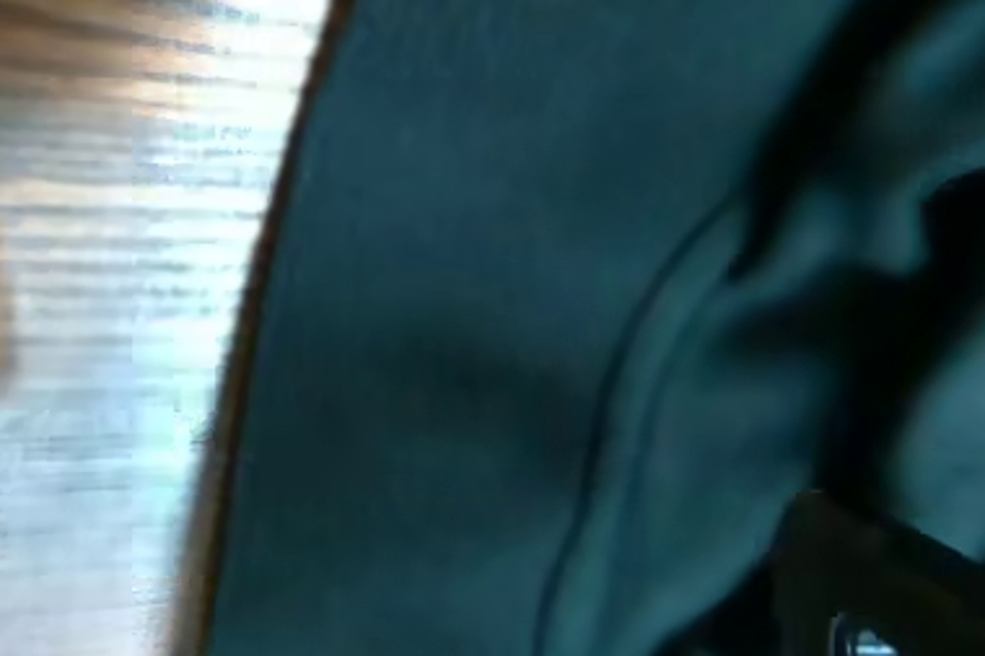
Q1. What distance is the black cloth seen at 747,237 from the robot's fingertips? A rough figure will do.
A1. Approx. 6 cm.

